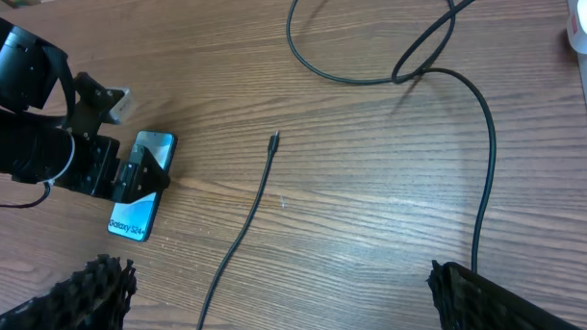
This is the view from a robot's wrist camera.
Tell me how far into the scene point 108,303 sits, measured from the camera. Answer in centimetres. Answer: 8.1 cm
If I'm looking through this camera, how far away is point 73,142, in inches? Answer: 12.6 in
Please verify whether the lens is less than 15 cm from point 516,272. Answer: No
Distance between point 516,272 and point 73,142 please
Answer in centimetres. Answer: 44.8 cm
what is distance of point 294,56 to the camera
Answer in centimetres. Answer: 42.5 cm
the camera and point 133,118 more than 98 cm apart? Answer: No
